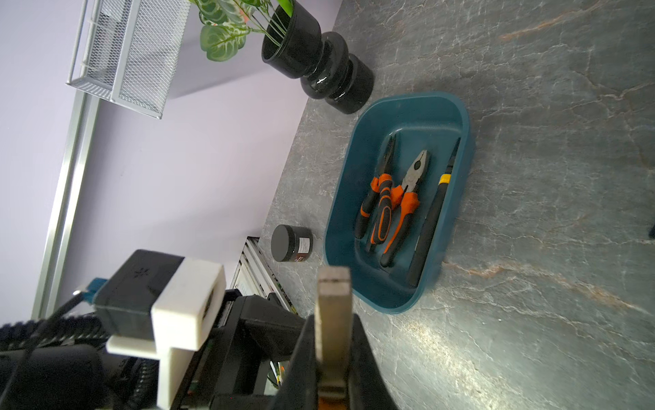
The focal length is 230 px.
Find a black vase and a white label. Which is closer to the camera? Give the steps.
Black vase: pixel (312, 56), depth ≈ 34.7 cm
White label: pixel (303, 248), depth ≈ 45.5 cm
Depths: 34.7 < 45.5
Closer to the camera: black vase
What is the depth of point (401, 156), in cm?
34.5
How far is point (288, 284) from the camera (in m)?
0.510
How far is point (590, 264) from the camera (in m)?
0.196
